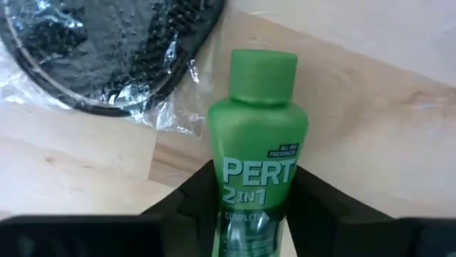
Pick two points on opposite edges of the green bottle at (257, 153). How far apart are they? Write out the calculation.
Real span ≈ 3.0 cm
Edges: (212, 153), (299, 153)
Span in pixels = 299 - 212 = 87 px
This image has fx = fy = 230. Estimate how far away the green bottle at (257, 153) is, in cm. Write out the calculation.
Distance = focal length * real span / span in pixels = 230 * 3.0 / 87 = 7.9 cm
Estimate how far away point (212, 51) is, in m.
0.09
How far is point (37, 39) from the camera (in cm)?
8.8
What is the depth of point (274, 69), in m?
0.07
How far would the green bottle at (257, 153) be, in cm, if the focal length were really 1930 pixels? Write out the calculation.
Distance = focal length * real span / span in pixels = 1930 * 3.0 / 87 = 66.6 cm
